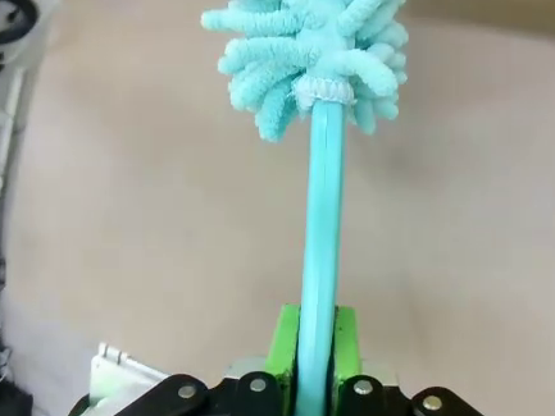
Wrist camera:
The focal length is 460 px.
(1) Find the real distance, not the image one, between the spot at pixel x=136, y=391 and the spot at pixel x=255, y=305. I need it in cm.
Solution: 32.2 cm.
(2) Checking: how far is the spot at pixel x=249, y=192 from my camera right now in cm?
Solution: 46.8 cm.
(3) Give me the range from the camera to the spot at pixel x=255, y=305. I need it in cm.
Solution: 46.1 cm.
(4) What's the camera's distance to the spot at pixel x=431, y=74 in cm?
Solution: 40.6 cm.
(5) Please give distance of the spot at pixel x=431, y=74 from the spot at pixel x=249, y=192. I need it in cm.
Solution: 21.3 cm.
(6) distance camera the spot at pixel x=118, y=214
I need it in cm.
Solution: 52.6 cm.
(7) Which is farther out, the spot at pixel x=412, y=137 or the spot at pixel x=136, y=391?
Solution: The spot at pixel x=136, y=391.
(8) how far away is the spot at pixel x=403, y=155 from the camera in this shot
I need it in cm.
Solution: 41.5 cm.
